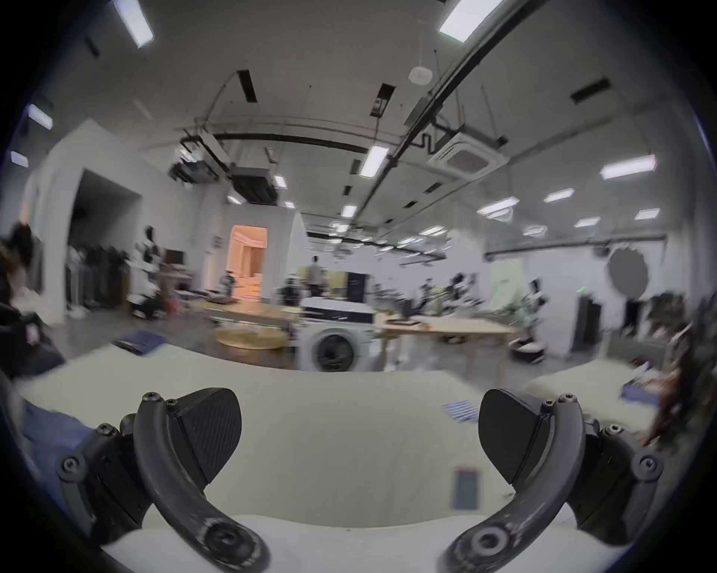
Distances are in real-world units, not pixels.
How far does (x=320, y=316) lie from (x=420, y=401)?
0.97 m

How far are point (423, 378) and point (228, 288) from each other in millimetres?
3512

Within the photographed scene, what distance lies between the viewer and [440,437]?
621mm

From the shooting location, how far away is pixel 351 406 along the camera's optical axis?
0.81 meters

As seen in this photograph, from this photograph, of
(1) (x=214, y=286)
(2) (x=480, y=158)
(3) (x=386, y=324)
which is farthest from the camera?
(1) (x=214, y=286)

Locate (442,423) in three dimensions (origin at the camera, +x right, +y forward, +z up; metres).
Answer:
(0.343, 0.710, -0.561)

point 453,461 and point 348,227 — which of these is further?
point 348,227

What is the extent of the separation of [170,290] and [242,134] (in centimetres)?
356.0

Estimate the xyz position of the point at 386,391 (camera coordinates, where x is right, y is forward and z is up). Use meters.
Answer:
(0.142, 0.995, -0.531)

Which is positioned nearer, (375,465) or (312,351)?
(375,465)

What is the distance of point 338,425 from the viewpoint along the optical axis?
66.7 centimetres

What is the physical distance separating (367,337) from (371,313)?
19.2 centimetres

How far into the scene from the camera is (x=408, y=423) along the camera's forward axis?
2.349 ft

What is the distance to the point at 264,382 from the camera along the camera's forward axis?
87.8 cm

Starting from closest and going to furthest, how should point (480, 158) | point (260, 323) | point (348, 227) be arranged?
point (260, 323)
point (480, 158)
point (348, 227)

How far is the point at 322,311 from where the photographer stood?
1601mm

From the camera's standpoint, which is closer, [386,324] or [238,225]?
[386,324]

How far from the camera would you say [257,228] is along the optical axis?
6.08 m

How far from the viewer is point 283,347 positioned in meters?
1.81

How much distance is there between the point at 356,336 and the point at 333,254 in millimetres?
5861

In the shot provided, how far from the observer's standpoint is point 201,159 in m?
3.80

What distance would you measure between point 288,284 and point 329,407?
2.47 m

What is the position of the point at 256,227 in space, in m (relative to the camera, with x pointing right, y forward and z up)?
(-3.223, 6.081, 1.889)
